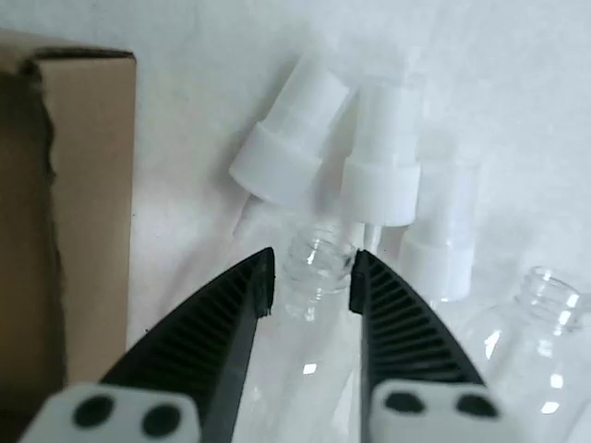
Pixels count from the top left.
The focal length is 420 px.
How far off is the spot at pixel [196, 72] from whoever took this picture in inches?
4.8 inches
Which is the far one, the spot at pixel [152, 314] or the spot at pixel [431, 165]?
the spot at pixel [152, 314]
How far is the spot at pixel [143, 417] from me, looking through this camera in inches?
2.8 inches
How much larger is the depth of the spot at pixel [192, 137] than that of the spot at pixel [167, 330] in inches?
1.3 inches
